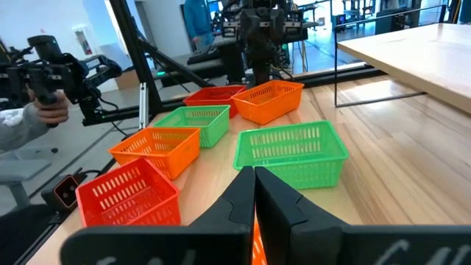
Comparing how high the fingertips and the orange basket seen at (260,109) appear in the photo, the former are lower.
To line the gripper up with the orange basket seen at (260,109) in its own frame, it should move 0.043 m to the right and 0.077 m down.
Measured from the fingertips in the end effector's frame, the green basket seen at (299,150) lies 0.097 m to the right, 0.112 m down and 0.274 m forward.
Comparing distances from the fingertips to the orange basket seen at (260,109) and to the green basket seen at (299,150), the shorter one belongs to the green basket.
